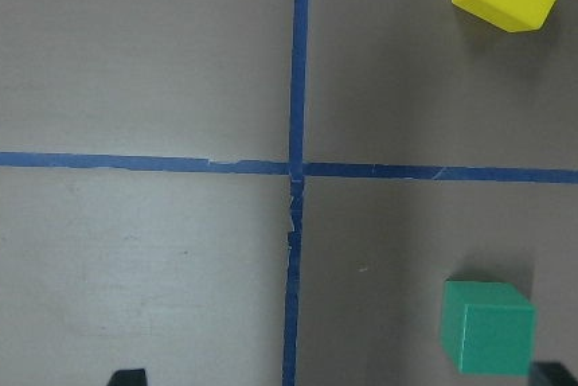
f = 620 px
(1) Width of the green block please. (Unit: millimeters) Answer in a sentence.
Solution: In reality, the green block is 64mm wide.
